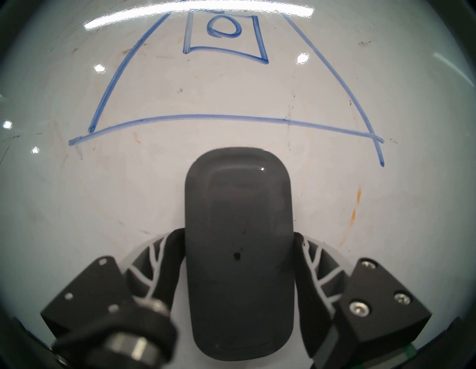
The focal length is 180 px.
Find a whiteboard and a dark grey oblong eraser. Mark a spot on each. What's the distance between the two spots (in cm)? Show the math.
Whiteboard: pixel (357, 92), depth ≈ 13.2 cm
Dark grey oblong eraser: pixel (238, 208), depth ≈ 9.4 cm
Difference in the image plane ≈ 13.0 cm
Depth difference = 13.2 - 9.4 = 3.8 cm
Straight-line distance = √(difference in the image plane² + depth difference²) = √(13.0² + 3.8²) = 13.5 cm
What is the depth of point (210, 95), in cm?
12.1
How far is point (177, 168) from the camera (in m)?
0.116
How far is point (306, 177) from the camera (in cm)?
12.3
